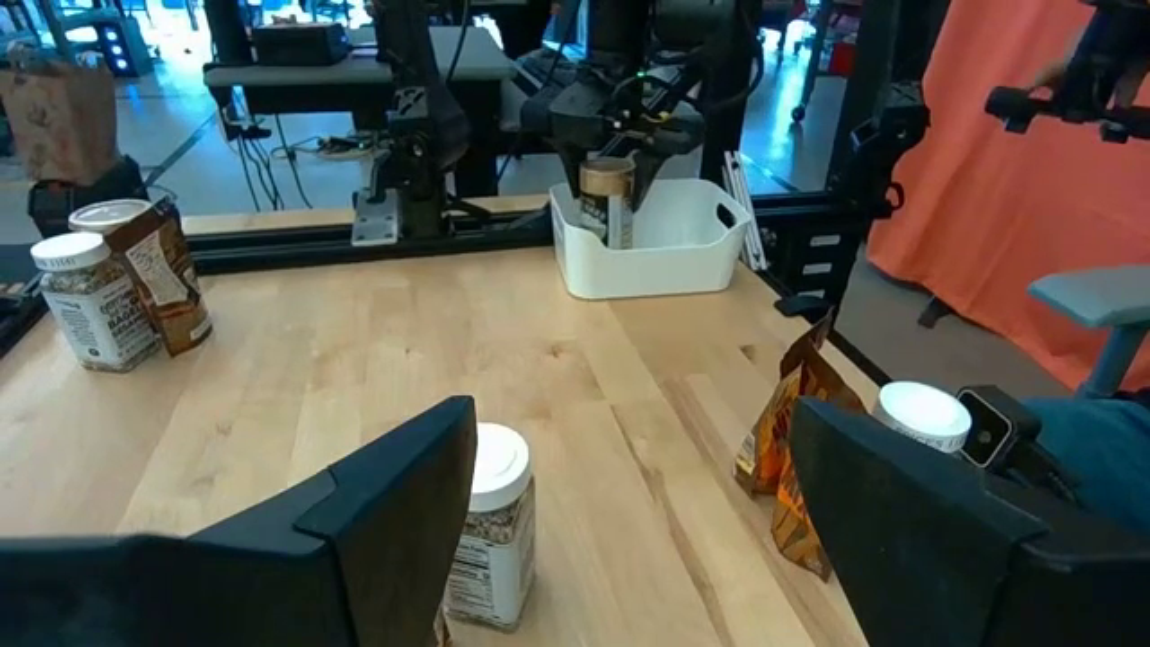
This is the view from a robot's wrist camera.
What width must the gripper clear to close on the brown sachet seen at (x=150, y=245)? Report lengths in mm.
About 49 millimeters across.
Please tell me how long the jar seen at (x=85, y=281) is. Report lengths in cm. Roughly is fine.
Approximately 11 centimeters.
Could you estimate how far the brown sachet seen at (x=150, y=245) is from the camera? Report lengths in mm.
Maybe 465 millimeters.
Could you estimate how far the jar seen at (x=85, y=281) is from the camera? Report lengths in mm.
Looks like 434 millimeters.
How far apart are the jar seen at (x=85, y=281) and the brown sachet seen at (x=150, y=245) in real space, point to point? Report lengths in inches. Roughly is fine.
Looks like 2 inches.
